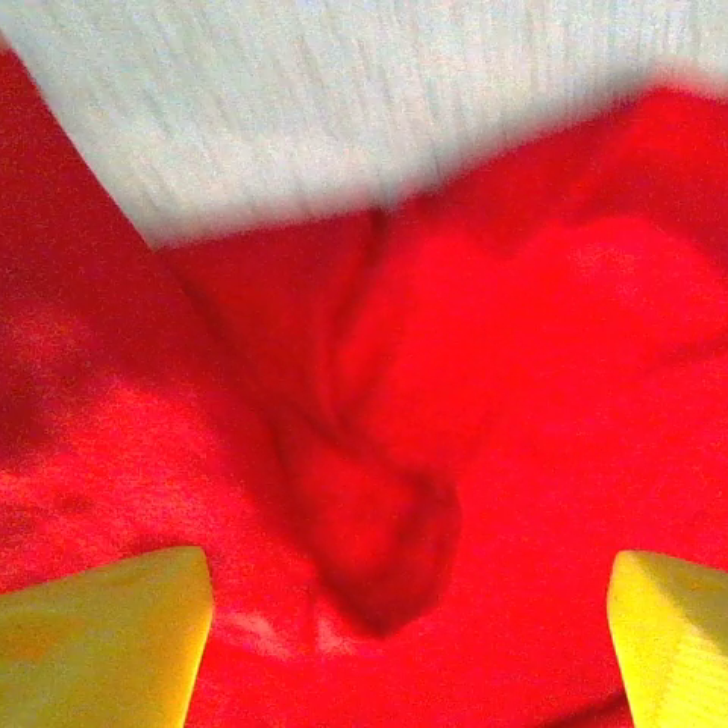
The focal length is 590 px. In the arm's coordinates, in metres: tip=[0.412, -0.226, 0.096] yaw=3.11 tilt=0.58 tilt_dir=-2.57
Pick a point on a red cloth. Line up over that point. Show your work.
Red cloth: at (411, 417)
Where the gripper would land: (284, 458)
Offset right in the picture ≈ 0.042 m
Offset up in the picture ≈ 0.004 m
Picture right, in the arm's axes = (cos(yaw), sin(yaw)) = (cos(3.11), sin(3.11)) = (-1.000, 0.032)
Picture up, in the arm's axes = (-sin(yaw), cos(yaw)) = (-0.032, -1.000)
Move = offset right × picture right + offset up × picture up = 0.042 × (-1.000, 0.032) + 0.004 × (-0.032, -1.000) = (-0.042, -0.003) m
Target = tip + move = (0.412, -0.226) + (-0.042, -0.003) = (0.370, -0.229) m
Length of the move = √((-0.042)² + (-0.003)²) = 0.042 m
Lined up before the move (within 0.02 m)? 0.042 ≥ 0.02, so no
